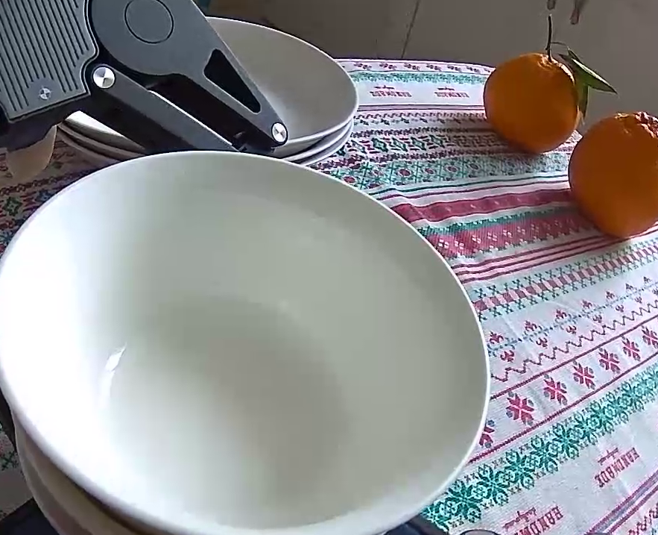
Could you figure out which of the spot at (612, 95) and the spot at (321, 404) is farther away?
the spot at (612, 95)
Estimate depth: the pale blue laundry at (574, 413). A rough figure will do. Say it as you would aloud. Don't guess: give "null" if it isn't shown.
null
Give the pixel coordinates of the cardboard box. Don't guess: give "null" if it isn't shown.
null
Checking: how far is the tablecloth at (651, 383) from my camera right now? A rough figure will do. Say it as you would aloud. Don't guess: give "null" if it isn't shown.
twenty-nine centimetres
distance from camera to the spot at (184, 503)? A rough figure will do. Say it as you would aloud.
twelve centimetres
